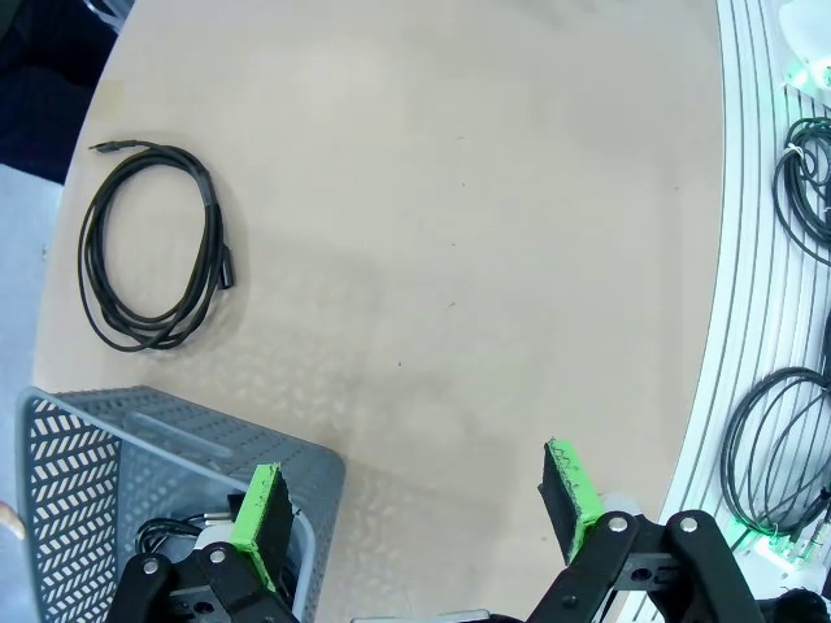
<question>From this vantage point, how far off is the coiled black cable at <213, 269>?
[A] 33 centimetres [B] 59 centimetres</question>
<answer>A</answer>
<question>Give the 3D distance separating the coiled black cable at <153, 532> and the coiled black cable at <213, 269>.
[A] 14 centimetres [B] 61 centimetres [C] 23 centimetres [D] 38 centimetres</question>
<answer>C</answer>
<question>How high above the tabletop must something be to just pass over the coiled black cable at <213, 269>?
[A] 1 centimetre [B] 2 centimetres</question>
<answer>B</answer>
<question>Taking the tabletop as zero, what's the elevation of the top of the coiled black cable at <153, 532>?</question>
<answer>3 centimetres</answer>
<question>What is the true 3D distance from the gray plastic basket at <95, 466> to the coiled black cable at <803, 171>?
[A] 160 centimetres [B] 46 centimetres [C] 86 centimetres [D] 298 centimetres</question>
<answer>C</answer>
